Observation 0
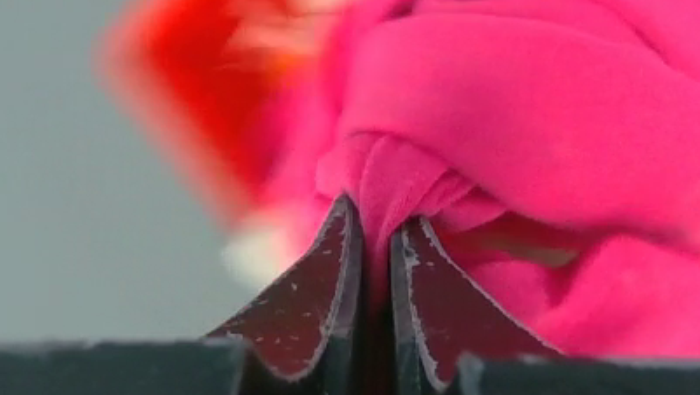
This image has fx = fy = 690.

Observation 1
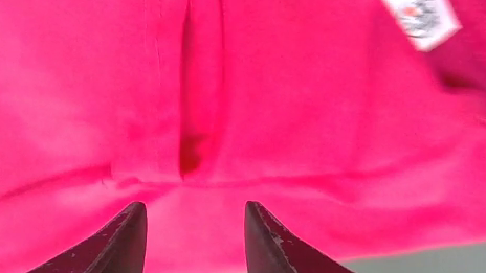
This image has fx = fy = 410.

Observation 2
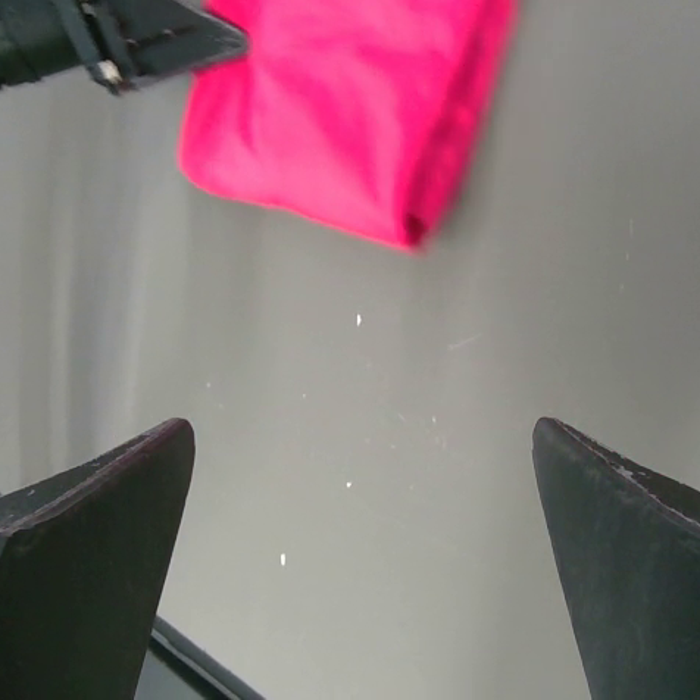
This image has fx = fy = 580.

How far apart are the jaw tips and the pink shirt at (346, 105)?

Around 9.0 inches.

